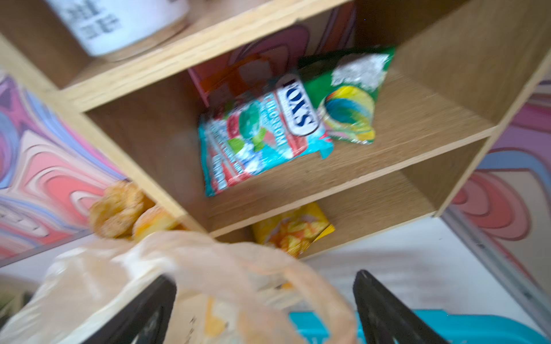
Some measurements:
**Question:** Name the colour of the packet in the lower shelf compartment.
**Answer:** yellow

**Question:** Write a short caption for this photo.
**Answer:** Snack packets on wooden shelves

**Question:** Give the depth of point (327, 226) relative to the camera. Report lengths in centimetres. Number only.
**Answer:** 30

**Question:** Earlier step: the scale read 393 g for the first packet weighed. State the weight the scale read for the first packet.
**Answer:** 393 g

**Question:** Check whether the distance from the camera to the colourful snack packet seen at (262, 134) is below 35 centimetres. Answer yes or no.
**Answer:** Yes.

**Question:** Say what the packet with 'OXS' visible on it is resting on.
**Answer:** a wooden shelf

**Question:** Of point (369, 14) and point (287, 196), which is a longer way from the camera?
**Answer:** point (369, 14)

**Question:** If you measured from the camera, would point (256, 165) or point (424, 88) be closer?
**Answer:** point (256, 165)

